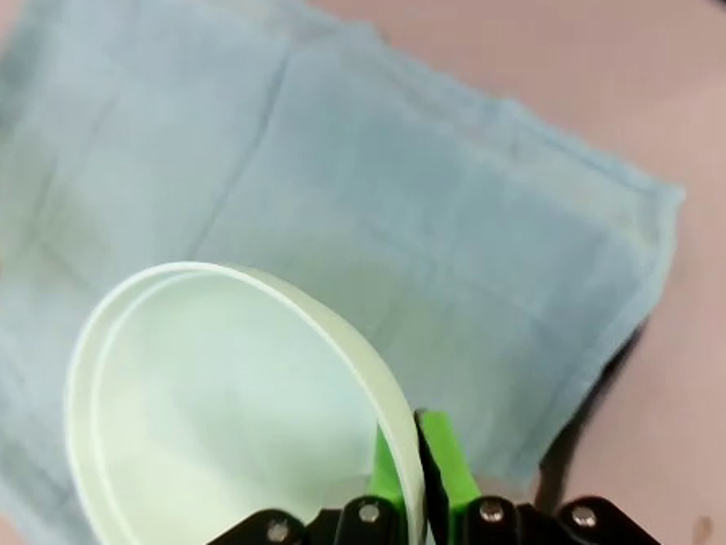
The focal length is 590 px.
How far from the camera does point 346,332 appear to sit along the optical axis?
0.14m

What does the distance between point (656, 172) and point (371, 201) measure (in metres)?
0.14

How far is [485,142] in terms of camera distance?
10.13 inches

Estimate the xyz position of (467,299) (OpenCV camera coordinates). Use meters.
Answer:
(0.047, 0.012, 0.262)

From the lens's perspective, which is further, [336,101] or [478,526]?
[336,101]

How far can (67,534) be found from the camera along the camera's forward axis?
0.948 ft

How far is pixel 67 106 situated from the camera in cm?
31.8

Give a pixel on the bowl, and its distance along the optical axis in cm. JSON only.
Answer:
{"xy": [219, 420], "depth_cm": 17.8}

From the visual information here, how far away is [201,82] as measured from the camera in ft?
0.96

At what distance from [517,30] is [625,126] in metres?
0.07

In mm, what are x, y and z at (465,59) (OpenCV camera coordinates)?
(50, -106, 279)

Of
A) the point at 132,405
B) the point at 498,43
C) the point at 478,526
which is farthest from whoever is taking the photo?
the point at 498,43

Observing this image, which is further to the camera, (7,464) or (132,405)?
(7,464)

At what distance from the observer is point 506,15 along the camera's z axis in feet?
0.91

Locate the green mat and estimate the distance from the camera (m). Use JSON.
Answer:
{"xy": [340, 198], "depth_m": 0.277}

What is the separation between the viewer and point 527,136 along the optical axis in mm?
270

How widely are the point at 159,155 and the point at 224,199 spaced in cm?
4.9

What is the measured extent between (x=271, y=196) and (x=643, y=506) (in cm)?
23.7

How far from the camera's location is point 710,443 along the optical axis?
0.799 ft
